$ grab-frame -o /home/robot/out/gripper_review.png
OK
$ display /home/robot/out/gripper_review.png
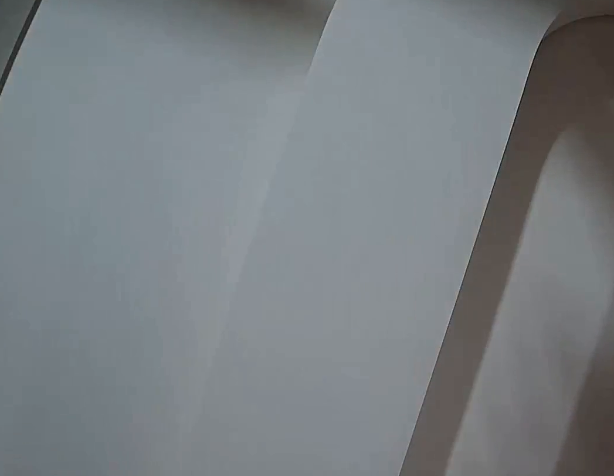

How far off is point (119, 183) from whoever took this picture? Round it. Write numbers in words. one hundred fifty-seven centimetres
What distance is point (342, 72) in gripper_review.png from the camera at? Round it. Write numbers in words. one hundred forty-two centimetres
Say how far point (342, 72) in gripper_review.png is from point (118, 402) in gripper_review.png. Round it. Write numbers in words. ninety-nine centimetres
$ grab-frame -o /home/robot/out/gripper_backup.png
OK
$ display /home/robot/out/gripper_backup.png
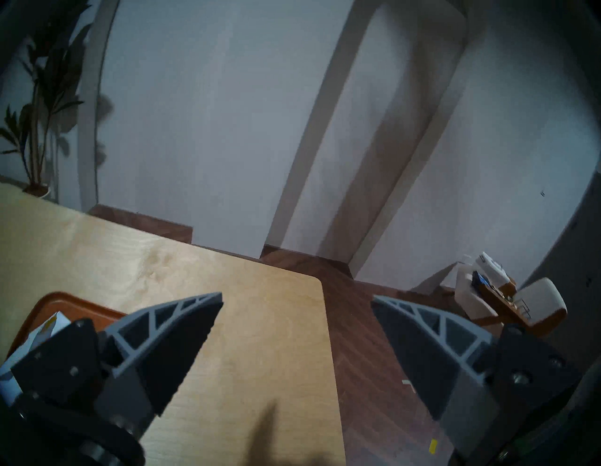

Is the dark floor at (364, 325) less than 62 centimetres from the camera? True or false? false
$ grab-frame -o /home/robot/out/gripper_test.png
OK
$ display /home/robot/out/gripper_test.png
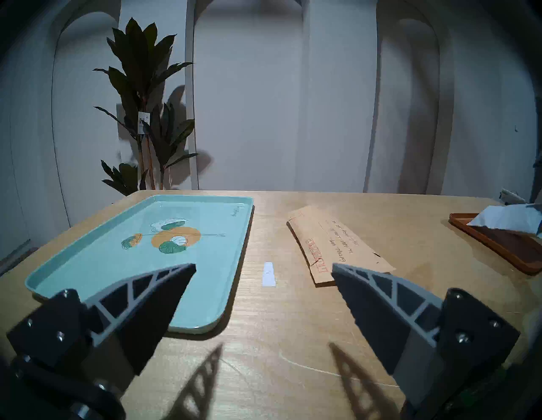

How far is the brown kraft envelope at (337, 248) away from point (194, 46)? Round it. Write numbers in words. one hundred seventy-one centimetres
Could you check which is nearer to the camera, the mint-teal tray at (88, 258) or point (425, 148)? the mint-teal tray at (88, 258)
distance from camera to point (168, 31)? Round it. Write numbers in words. one hundred ten centimetres
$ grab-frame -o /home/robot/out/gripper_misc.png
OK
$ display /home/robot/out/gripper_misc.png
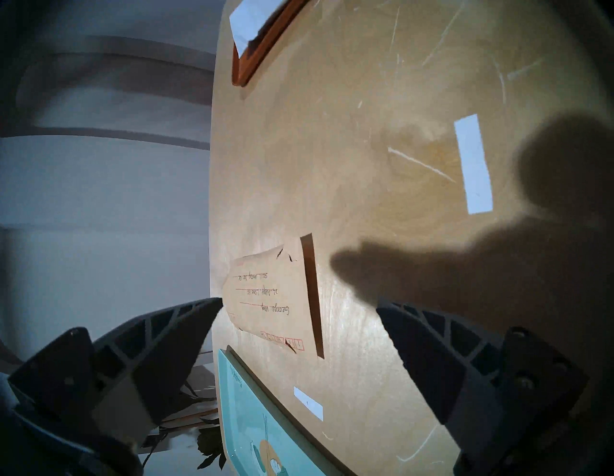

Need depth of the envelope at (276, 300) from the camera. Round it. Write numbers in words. twenty centimetres
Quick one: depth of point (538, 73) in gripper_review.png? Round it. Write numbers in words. one hundred sixty-one centimetres
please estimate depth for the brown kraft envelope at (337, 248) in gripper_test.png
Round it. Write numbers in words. twenty-five centimetres
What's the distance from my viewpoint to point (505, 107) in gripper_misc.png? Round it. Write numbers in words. eight centimetres
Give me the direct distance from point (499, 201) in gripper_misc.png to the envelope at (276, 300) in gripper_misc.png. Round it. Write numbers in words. seventeen centimetres
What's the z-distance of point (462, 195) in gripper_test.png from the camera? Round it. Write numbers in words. one hundred sixty-five centimetres
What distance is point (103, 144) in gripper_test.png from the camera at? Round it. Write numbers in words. one hundred forty-five centimetres
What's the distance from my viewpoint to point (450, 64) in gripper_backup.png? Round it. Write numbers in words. one hundred twenty-two centimetres
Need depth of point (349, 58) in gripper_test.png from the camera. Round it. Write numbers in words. one hundred twenty-six centimetres
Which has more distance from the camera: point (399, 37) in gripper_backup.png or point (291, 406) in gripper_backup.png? point (399, 37) in gripper_backup.png
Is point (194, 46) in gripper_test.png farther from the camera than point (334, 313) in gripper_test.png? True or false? true
